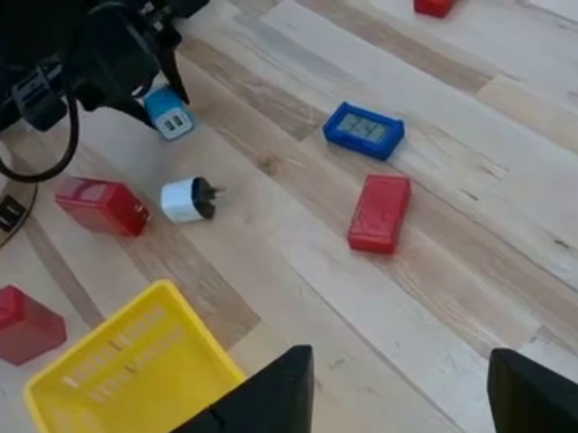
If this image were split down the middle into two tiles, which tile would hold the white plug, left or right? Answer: left
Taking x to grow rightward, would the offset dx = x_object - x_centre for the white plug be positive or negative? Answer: negative
